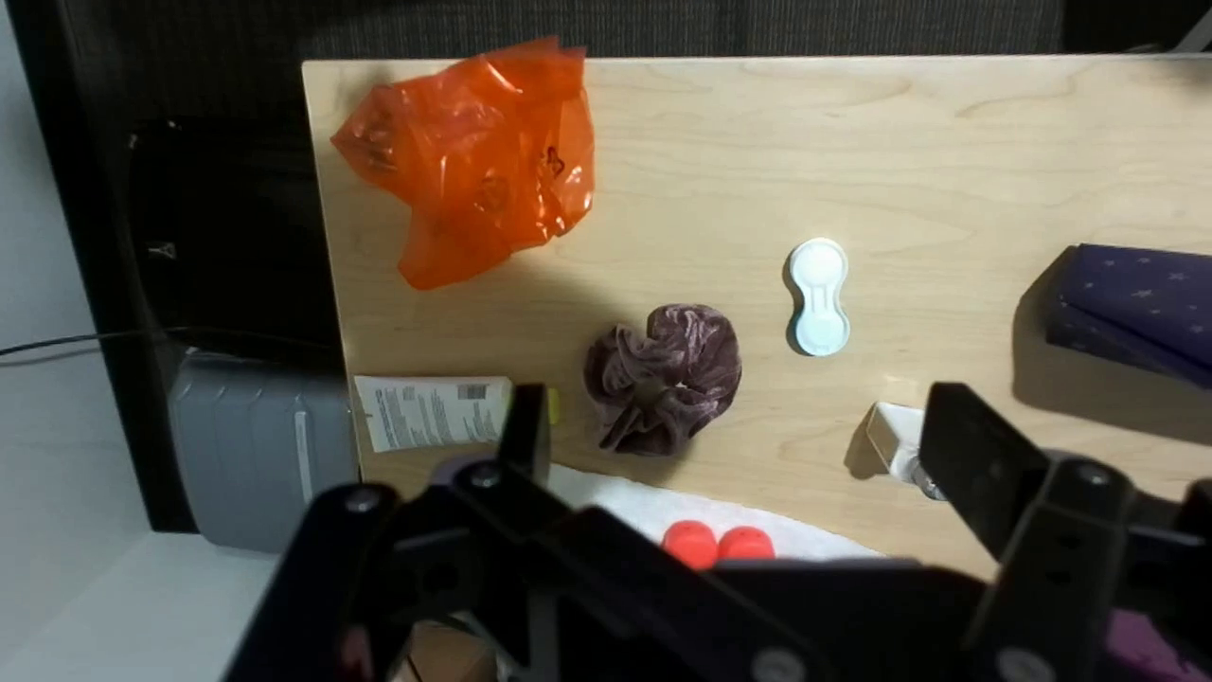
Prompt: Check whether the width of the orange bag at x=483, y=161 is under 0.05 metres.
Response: no

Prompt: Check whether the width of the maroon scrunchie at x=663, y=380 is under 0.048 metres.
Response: no

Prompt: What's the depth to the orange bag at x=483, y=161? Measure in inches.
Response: around 13.8 inches

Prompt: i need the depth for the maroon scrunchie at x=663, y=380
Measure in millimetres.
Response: around 380 millimetres

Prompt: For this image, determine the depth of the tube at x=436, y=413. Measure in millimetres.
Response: around 418 millimetres

